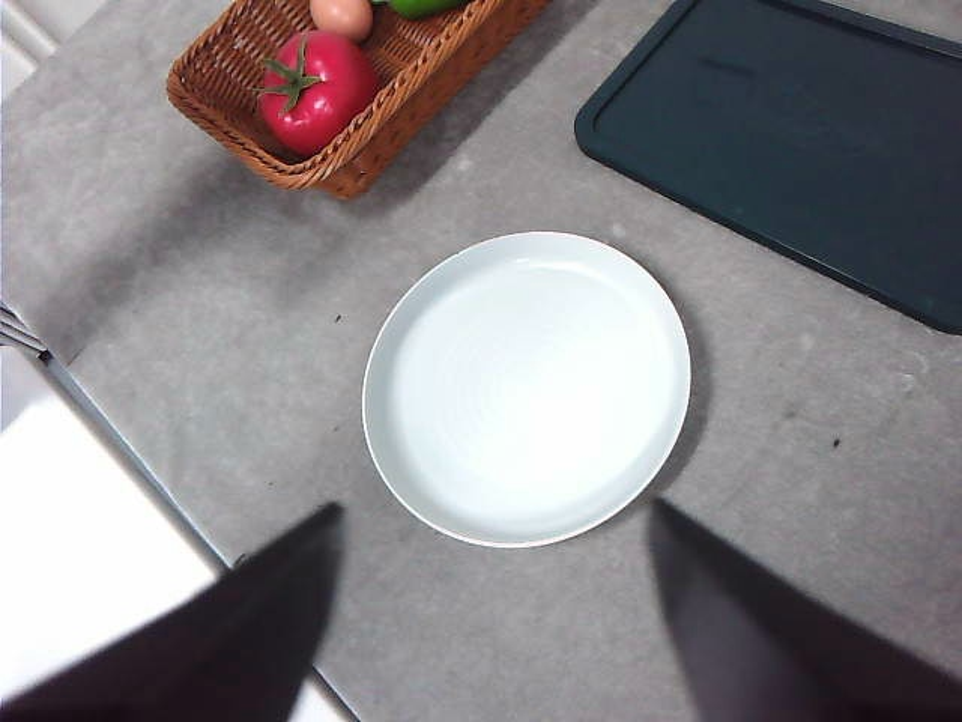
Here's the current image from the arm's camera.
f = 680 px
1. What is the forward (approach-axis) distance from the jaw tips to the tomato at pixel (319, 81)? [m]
0.384
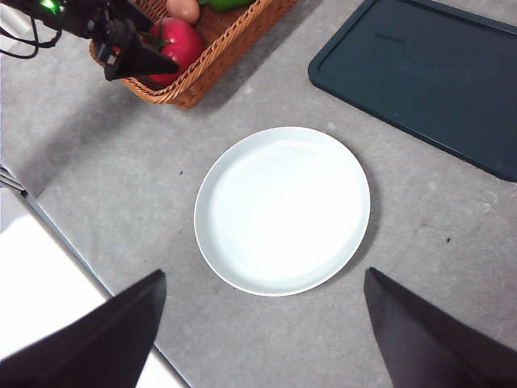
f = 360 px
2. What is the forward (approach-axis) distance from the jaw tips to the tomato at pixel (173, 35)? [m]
0.390
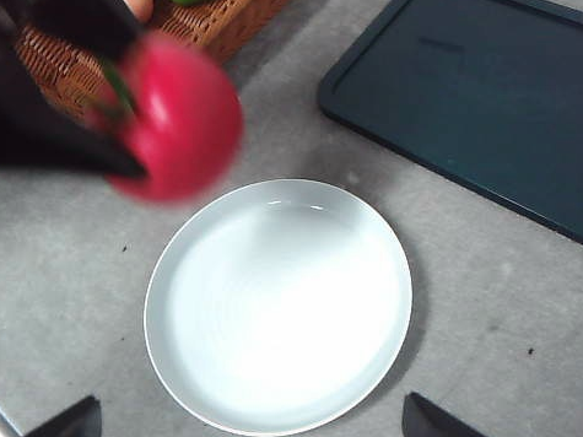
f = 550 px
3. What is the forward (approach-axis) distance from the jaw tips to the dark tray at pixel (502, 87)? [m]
0.321
